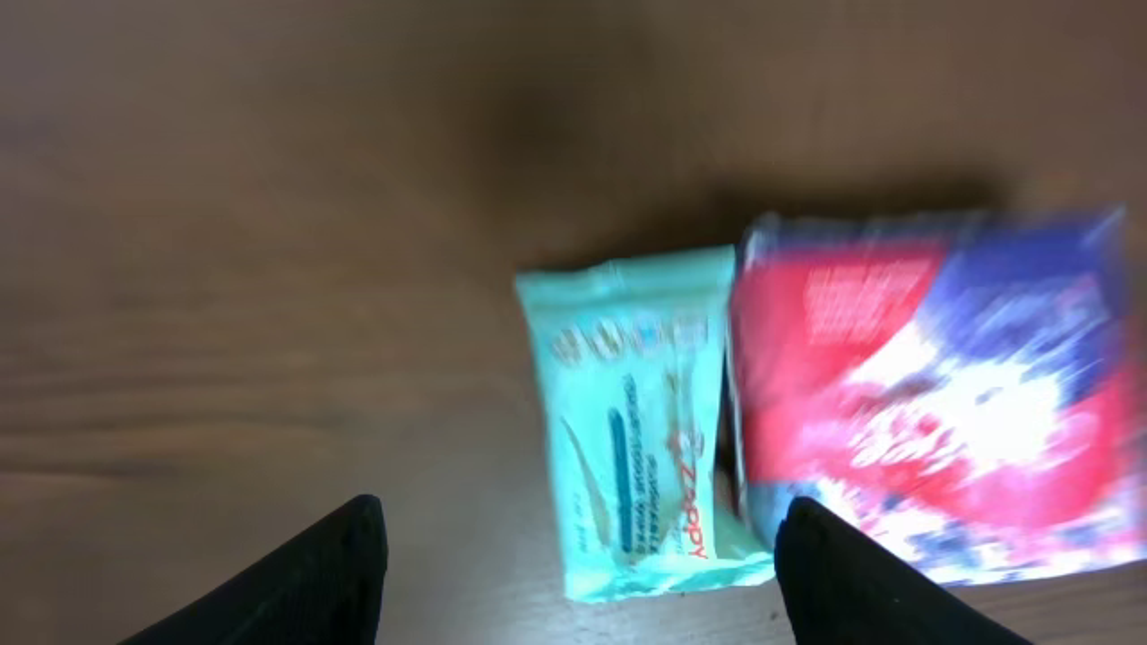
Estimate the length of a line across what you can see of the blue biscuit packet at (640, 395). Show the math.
Real size ≈ 12.2 cm
Opposite edges: (624, 259), (665, 592)
Apparent size = √((665 - 624)² + (592 - 259)²) = 336 px
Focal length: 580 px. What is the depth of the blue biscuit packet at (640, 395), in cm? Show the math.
Distance from the camera = focal length × real size / apparent size = 580 × 12.2 / 336 = 21.1 cm
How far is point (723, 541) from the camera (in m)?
0.19
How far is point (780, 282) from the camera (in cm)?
19.1
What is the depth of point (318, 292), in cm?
23.7
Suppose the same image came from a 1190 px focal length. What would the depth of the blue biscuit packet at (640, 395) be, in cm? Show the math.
Distance from the camera = focal length × real size / apparent size = 1190 × 12.2 / 336 = 43.2 cm
